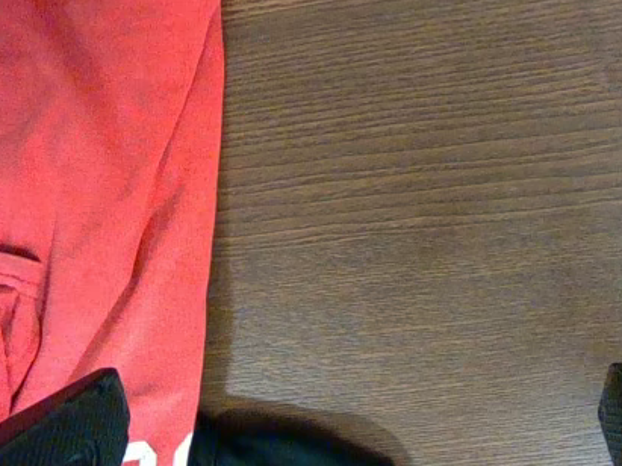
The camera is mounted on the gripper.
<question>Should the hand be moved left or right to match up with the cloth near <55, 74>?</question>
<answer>left</answer>
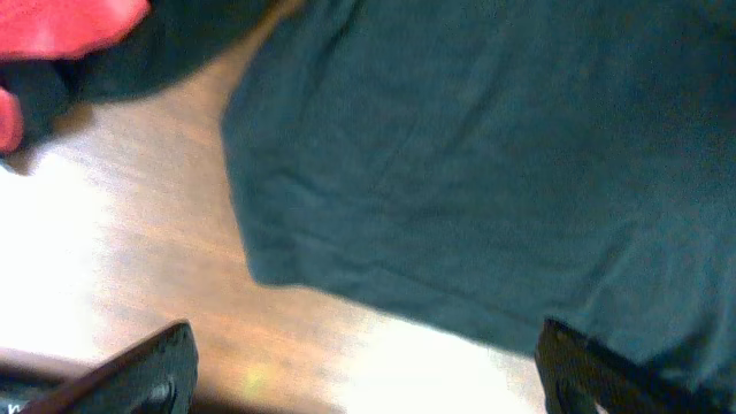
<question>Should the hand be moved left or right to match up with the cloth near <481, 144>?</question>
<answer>right</answer>
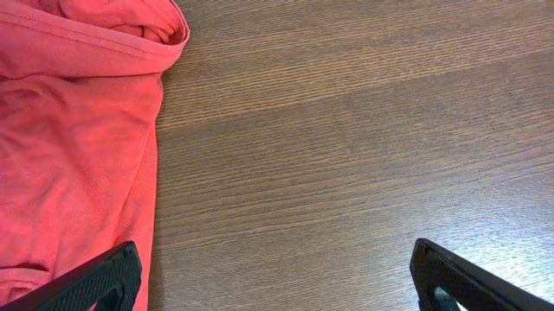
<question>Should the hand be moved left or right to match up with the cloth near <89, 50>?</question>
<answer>left</answer>
